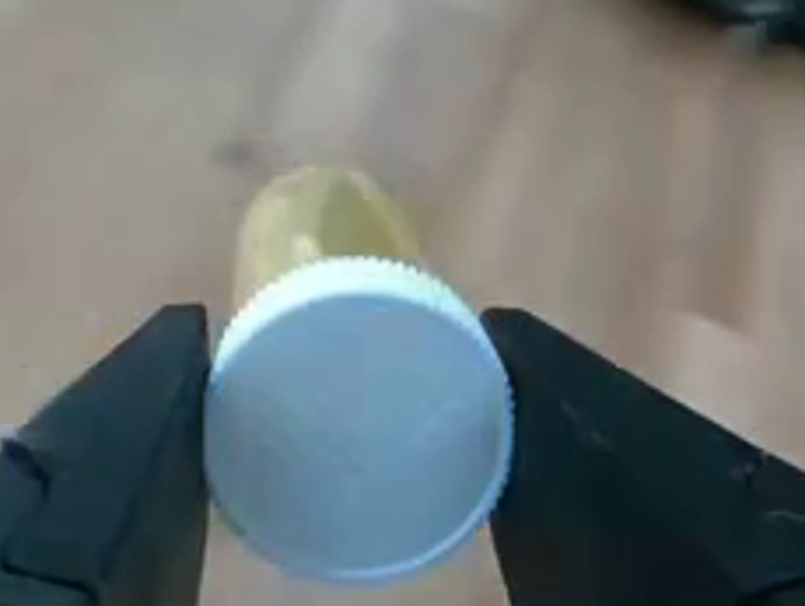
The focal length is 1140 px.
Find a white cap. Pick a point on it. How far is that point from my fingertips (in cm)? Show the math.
Where the fingertips would meet: at (364, 365), depth ≈ 11.0 cm
White cap: at (355, 418), depth ≈ 9.3 cm
Forward = object depth − fingertip depth = 9.3 − 11.0 = -1.7 cm
Right of the fingertips ≈ -0.2 cm
Down from the fingertips ≈ 0.1 cm
Total distance = √(forward² + right² + down²) = √((-1.7)² + (-0.2)² + 0.1²) = 1.7 cm
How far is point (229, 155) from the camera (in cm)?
29.5
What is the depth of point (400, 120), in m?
0.520
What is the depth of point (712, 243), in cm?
52.8
